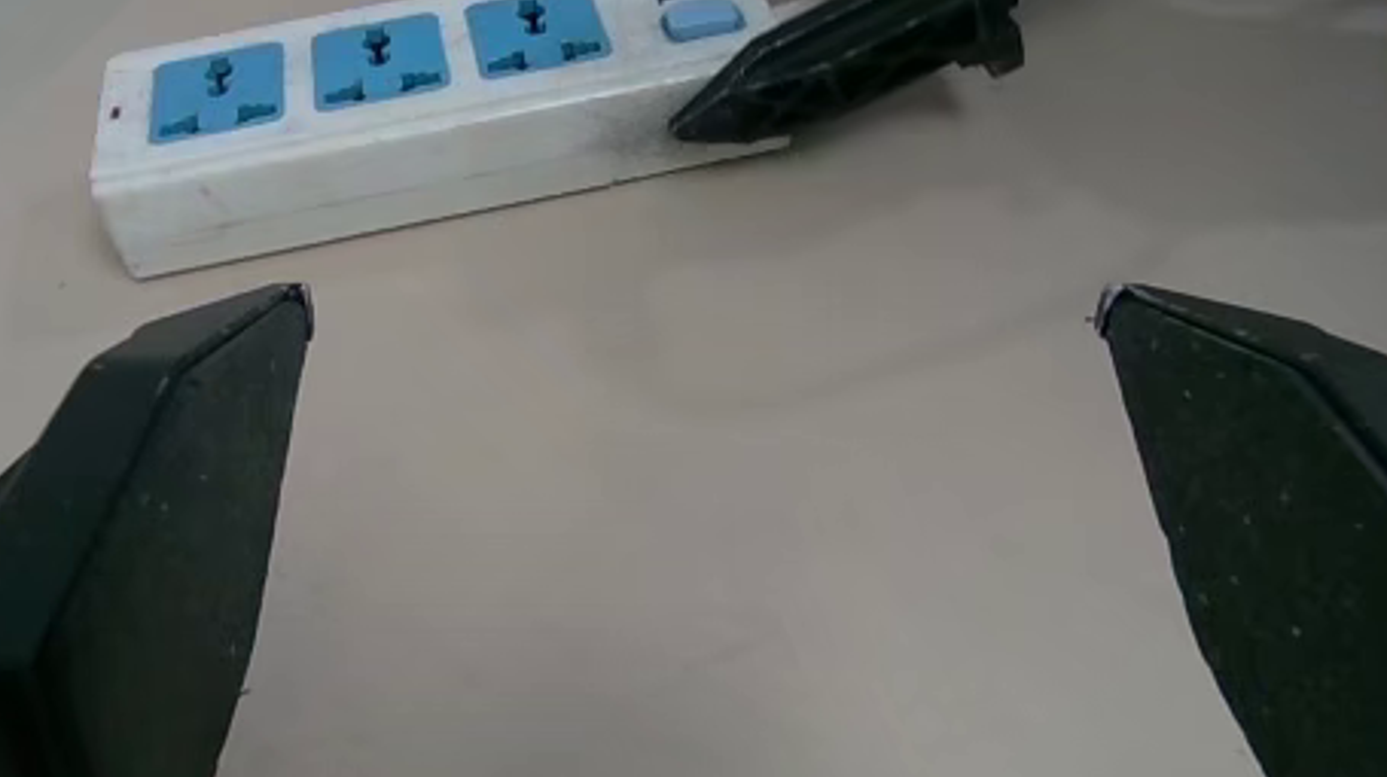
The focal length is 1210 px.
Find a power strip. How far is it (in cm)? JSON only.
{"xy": [303, 132], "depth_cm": 29.1}
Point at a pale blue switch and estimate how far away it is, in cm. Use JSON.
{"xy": [696, 16], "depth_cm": 30.6}
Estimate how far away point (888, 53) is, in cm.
28.6
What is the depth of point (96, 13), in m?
0.378
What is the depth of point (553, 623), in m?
0.229
